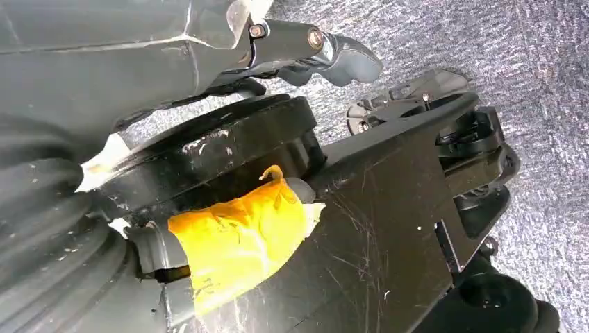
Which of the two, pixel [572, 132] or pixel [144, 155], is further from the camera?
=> pixel [572, 132]
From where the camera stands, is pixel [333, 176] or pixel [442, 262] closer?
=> pixel [333, 176]
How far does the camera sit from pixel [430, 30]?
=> about 15.5 inches
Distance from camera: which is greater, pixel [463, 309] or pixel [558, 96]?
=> pixel [558, 96]
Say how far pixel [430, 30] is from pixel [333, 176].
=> about 14.8 inches
